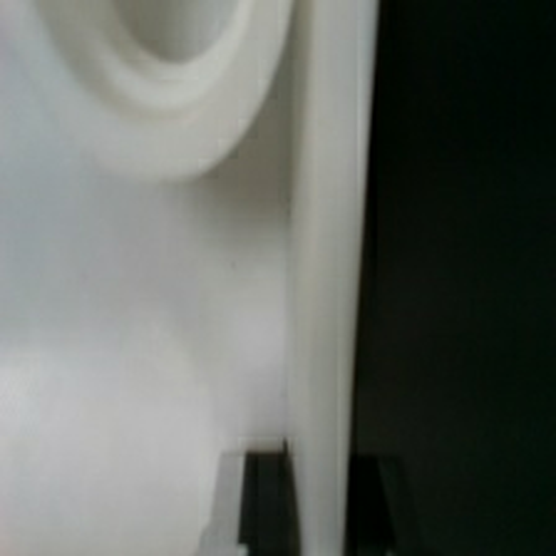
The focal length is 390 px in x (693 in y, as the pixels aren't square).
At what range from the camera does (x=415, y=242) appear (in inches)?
3.48

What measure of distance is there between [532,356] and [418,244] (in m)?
0.038

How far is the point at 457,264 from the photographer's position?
0.298 ft

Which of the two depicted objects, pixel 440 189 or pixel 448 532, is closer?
pixel 440 189

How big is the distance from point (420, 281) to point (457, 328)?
1.3 centimetres

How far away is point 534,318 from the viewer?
0.318ft

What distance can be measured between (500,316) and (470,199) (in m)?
0.020

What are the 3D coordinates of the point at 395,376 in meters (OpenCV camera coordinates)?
(0.028, 0.014, 0.096)

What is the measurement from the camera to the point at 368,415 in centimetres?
9.8

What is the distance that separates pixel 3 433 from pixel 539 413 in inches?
5.60

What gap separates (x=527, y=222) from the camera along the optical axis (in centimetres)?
9.0

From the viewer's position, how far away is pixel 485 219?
0.089 meters

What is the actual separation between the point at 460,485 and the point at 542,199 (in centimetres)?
4.7

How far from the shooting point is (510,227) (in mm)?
90

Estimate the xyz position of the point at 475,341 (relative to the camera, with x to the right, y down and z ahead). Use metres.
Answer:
(0.047, 0.009, 0.096)

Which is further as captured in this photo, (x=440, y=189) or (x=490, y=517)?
(x=490, y=517)

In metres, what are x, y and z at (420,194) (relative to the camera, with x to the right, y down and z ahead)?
(0.030, -0.010, 0.086)

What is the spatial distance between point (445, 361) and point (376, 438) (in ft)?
0.066

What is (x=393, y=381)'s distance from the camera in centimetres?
9.6

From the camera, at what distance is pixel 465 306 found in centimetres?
9.4
